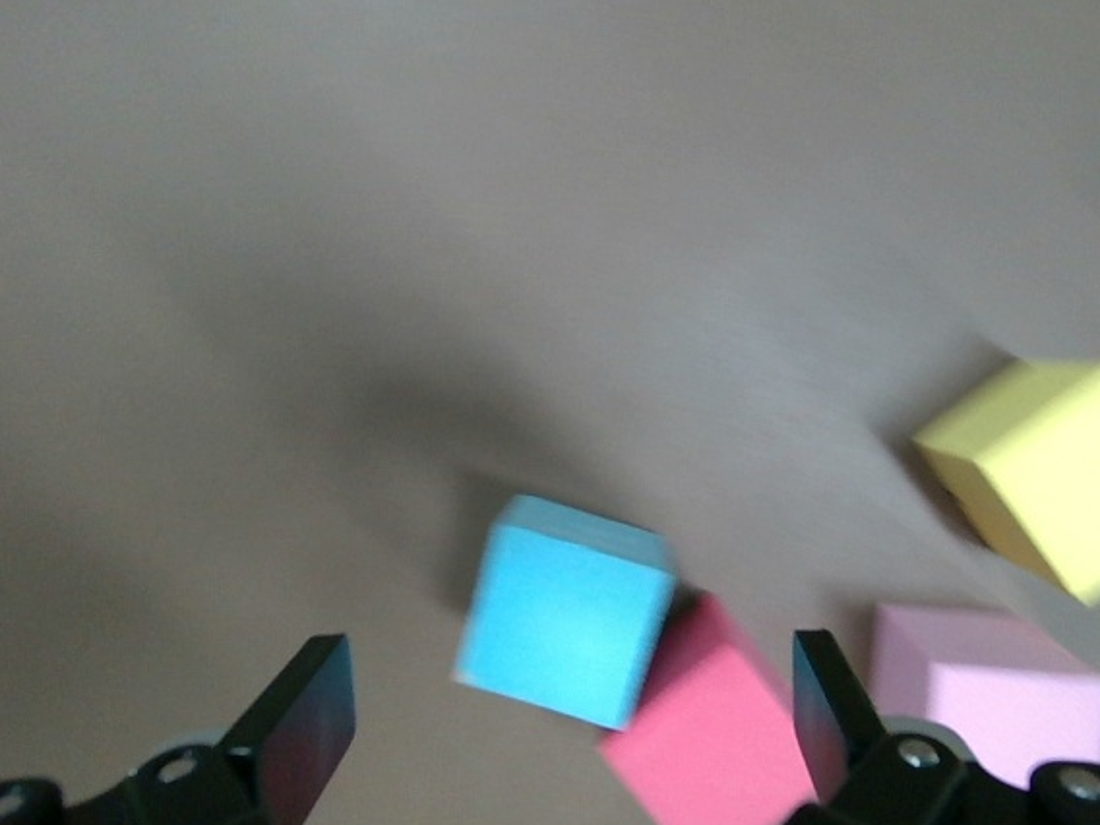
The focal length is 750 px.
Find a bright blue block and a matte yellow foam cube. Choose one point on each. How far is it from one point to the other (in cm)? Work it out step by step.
Bright blue block: pixel (574, 583), depth: about 25.5 cm
Matte yellow foam cube: pixel (1069, 471), depth: about 25.3 cm
Gap across the image: about 17.3 cm
Depth gap = 25.5 - 25.3 = 0.2 cm
Total distance = sqrt(gap across the image^2 + depth gap^2) = sqrt(17.3^2 + 0.2^2) = 17.3 cm
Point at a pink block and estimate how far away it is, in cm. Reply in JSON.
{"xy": [707, 754], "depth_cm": 25.8}
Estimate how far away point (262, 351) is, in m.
0.314
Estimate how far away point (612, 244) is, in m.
0.313
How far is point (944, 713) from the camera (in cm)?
25.3
